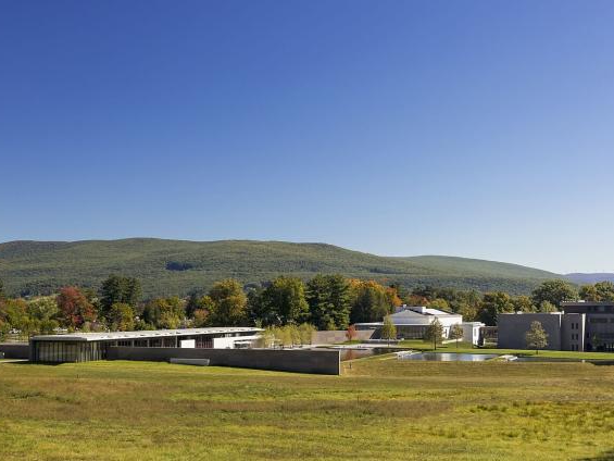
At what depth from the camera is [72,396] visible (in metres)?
44.2

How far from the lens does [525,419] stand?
36.5 meters

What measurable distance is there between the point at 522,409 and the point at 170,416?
68.1 feet

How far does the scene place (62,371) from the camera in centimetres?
6252

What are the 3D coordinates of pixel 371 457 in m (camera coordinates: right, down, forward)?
(2.59, 9.13, 26.69)

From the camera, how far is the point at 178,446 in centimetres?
2936

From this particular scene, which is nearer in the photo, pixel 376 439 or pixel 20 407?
pixel 376 439

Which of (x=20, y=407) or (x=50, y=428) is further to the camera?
(x=20, y=407)

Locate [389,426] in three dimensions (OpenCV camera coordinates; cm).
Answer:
(431, 1021, 3444)

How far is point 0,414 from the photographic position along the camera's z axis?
37.9 meters

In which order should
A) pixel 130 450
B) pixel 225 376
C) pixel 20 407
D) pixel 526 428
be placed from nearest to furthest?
pixel 130 450 < pixel 526 428 < pixel 20 407 < pixel 225 376

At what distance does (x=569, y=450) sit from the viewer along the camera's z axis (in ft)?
93.1

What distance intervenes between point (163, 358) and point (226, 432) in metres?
45.4

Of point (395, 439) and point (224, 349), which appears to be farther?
point (224, 349)

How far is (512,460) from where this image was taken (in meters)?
26.3

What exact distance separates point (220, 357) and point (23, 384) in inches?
1060

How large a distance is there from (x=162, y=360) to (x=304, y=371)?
710 inches

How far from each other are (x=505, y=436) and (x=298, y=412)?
12.4m

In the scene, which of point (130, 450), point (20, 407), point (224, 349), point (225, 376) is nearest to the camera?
point (130, 450)

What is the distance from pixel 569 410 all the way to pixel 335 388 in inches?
715

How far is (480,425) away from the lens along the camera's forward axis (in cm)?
3469

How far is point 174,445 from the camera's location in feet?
97.0

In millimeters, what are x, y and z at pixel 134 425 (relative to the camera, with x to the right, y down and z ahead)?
(-8850, 10037, 34720)
